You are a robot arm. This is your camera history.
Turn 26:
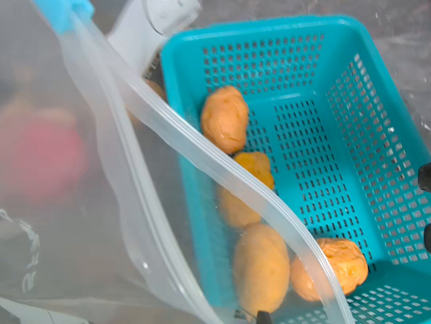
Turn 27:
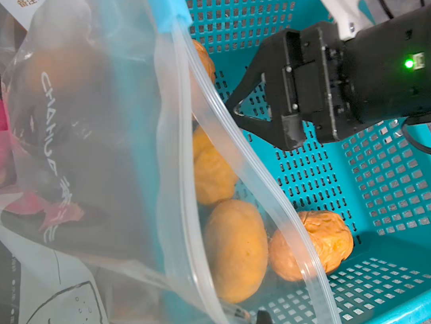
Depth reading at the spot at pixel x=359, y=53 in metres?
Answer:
About 0.156 metres
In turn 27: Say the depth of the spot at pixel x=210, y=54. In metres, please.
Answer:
About 0.363 metres
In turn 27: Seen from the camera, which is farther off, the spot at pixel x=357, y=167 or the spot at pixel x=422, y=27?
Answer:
The spot at pixel x=357, y=167
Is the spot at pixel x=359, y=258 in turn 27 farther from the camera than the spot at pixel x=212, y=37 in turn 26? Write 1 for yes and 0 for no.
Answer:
0
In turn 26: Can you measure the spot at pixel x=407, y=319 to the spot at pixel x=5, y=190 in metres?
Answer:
About 0.319 metres
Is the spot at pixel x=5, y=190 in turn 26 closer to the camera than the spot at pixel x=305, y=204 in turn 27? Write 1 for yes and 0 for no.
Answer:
1
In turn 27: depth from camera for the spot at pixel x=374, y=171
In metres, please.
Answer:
About 0.284 metres
